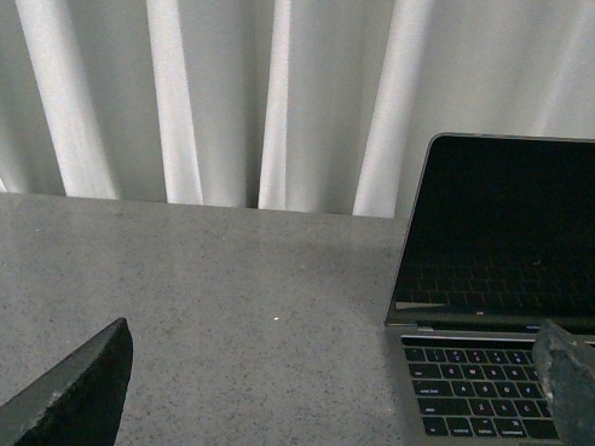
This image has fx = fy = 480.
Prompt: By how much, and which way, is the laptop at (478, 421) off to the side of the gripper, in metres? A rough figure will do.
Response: Right: 0.14 m.

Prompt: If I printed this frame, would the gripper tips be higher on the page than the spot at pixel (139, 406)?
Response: Yes.

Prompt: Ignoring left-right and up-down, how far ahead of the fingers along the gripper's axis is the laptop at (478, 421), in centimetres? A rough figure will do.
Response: 18 cm.

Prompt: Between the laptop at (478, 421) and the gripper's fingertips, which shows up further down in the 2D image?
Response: The laptop at (478, 421).

